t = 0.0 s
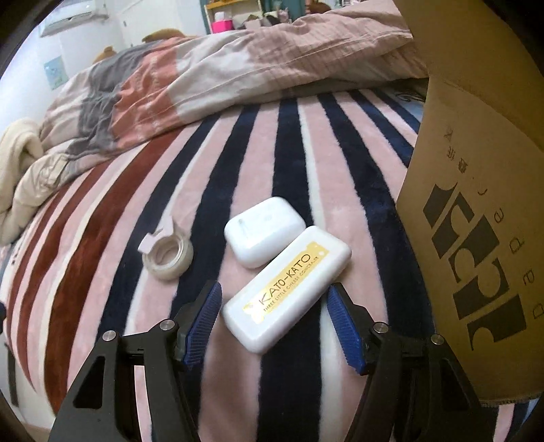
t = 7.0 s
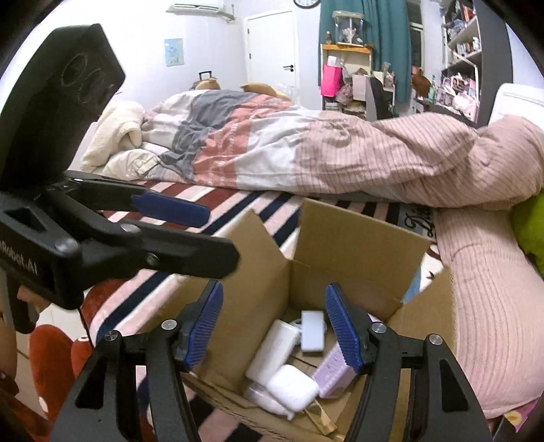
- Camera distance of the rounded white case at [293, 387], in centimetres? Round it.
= 17
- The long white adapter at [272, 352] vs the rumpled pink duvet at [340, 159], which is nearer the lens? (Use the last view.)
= long white adapter
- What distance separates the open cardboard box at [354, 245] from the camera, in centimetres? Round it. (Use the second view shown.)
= 18
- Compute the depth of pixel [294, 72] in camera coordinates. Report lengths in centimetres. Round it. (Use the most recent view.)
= 233
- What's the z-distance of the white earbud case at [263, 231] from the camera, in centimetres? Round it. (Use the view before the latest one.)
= 13
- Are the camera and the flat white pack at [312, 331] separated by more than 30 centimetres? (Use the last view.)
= No.
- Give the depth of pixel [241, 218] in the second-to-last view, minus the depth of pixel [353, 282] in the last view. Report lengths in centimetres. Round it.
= -5
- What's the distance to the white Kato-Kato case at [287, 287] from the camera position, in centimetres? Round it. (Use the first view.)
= 11
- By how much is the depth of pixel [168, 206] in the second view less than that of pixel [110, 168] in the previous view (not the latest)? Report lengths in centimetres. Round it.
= 14
